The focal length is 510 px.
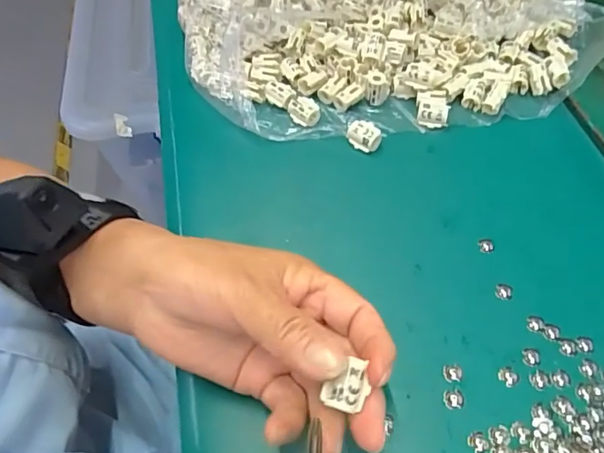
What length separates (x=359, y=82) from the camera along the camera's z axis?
38.3 cm

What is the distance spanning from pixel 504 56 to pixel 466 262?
0.192 meters

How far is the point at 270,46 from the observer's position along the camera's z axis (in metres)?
0.414

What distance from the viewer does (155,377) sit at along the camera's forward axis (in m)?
0.429

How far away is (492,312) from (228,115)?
0.233 meters

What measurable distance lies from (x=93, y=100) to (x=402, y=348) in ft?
3.065

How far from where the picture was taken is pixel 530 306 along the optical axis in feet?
0.938

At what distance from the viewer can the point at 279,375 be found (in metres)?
0.248

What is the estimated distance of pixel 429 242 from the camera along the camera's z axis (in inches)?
12.41

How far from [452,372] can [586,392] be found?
0.227 ft

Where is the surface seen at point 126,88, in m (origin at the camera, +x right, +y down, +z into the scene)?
(-0.345, -0.273, 1.027)

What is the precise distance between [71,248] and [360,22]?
11.62 inches

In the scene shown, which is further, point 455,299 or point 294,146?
point 294,146

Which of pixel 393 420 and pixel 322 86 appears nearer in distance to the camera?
pixel 393 420

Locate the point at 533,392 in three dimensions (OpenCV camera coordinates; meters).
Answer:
(0.122, 0.087, 0.259)

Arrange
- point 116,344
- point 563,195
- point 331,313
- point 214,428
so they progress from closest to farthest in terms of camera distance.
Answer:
point 331,313
point 214,428
point 563,195
point 116,344

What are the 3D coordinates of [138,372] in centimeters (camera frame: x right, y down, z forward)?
(-13.5, 12.1, 43.0)

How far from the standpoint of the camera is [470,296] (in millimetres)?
293

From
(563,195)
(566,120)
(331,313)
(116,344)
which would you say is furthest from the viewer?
(116,344)

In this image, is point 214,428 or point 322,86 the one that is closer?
point 214,428

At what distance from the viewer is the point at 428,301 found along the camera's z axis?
29.2cm

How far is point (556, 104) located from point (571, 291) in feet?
0.515

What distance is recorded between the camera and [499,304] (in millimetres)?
289
